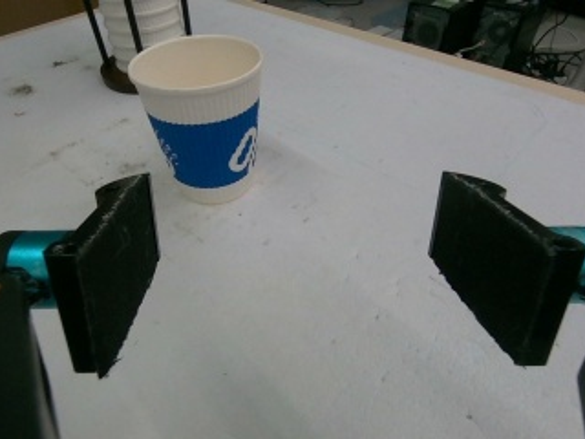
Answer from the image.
Is the cup at (202,117) in front of pixel (415,222), as seen from the camera? -> yes
Need to know if pixel (99,19) is further from the camera than pixel (251,152). -> yes
How far does pixel (331,396) lie from the point of view of this shot? (in mm) Answer in a sentence. -> The camera is 183 millimetres from pixel (331,396).
